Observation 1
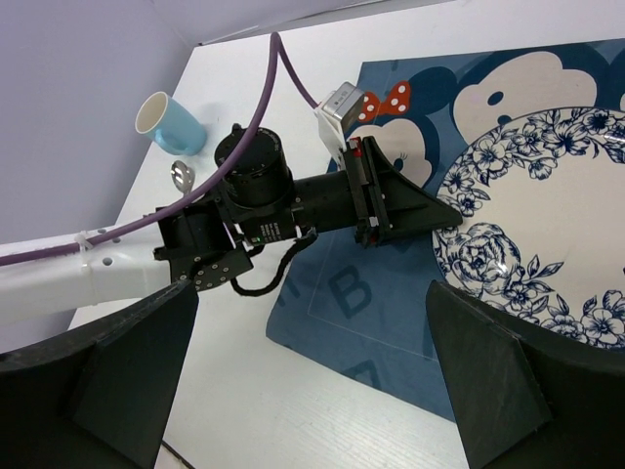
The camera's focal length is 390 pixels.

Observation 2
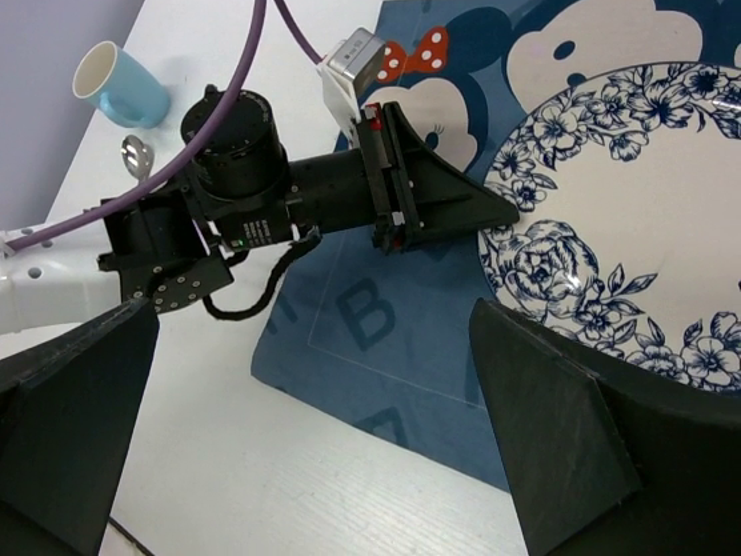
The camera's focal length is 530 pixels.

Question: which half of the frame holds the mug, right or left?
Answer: left

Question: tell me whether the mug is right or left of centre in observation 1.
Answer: left

